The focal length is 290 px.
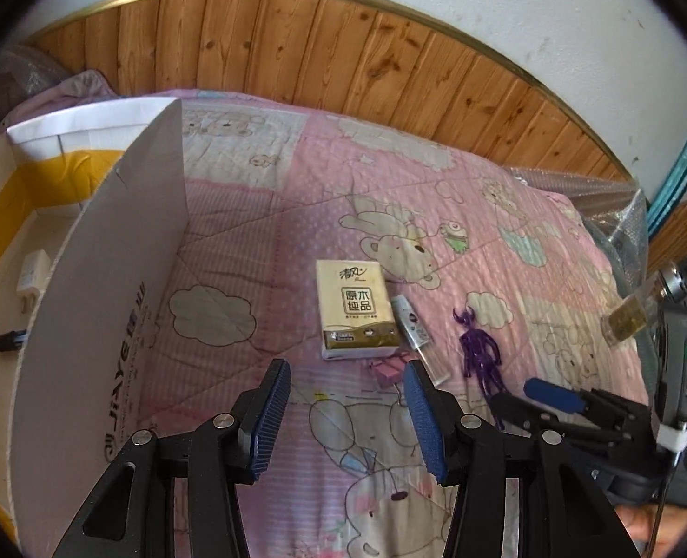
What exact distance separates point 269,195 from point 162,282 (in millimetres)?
142

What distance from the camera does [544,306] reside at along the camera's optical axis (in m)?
0.310

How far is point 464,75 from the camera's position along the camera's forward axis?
1.264 feet

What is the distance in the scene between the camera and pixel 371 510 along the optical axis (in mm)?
140

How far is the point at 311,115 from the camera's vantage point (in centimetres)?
41.2

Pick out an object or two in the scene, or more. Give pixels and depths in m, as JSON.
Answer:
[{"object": "pink quilted bed", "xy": [264, 137], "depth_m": 0.343}, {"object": "white cardboard box", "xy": [115, 281], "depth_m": 0.107}]

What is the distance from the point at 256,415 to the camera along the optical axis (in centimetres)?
7.7

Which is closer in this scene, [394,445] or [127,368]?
[127,368]

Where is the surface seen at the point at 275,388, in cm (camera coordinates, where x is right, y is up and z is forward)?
(-2.4, -3.9, 9.5)

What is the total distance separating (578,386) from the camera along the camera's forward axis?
0.811ft

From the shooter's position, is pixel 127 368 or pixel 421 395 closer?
pixel 421 395

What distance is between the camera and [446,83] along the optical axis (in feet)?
1.320

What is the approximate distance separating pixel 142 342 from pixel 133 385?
2.9 cm

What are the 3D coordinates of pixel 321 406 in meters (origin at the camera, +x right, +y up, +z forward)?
(-0.014, -0.084, 0.177)

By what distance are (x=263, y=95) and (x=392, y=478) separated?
1.817ft

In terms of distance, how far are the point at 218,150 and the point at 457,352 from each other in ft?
1.129

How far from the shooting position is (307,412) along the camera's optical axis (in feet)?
0.563

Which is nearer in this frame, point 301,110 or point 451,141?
point 301,110
